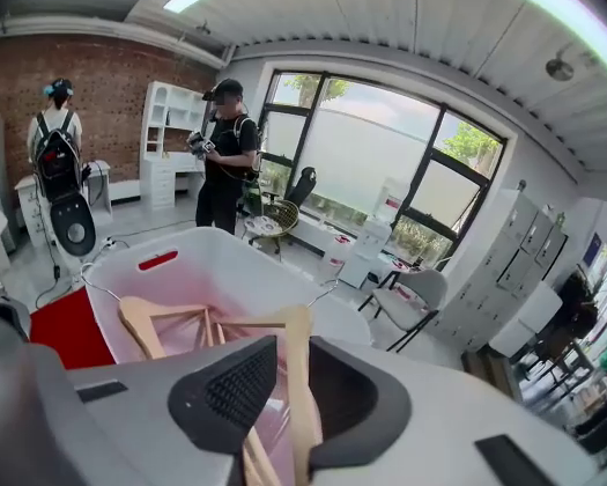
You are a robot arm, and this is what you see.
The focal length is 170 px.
In this picture, how far from the camera is pixel [432, 255]?
Roughly 2.10 metres.
Is pixel [198, 176] nearer the camera than pixel [319, 115], or is it the reverse?
The nearer one is pixel [319, 115].
Pixel [143, 176] is how far from the camera?
About 2.16 metres from the camera.
how far apart pixel [319, 115] and pixel [420, 259]
2.59 metres or so.
0.95 metres — is pixel [290, 213] closer than that to the camera?
No.
distance camera pixel [420, 259]
It's about 2.18 metres away.
